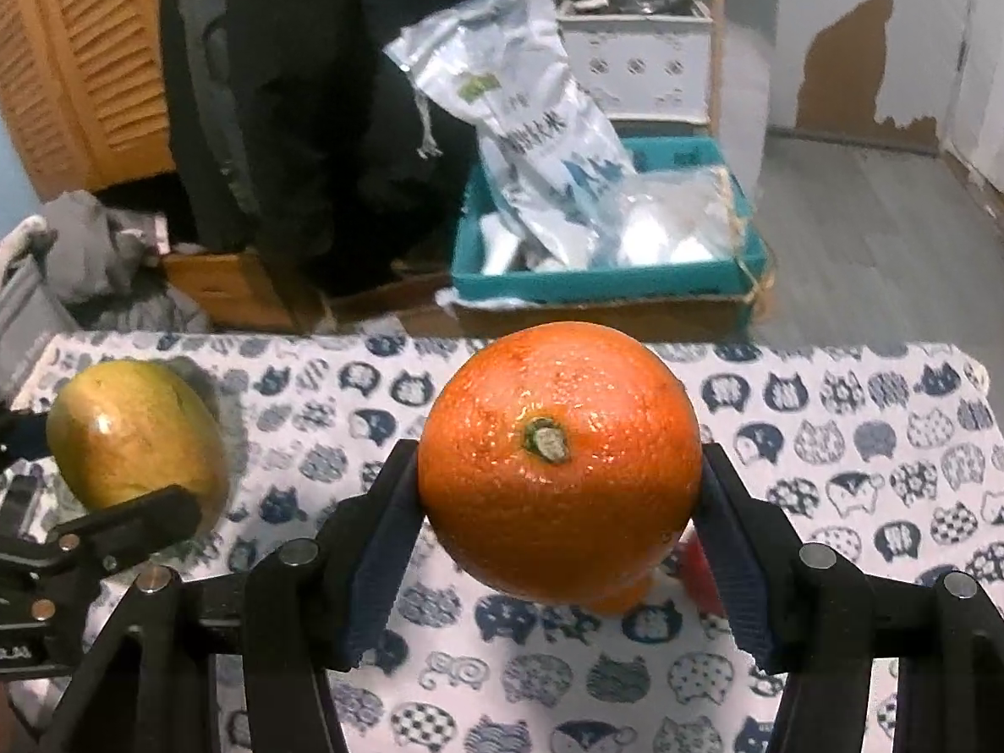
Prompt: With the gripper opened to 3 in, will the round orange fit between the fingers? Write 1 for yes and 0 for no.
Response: 1

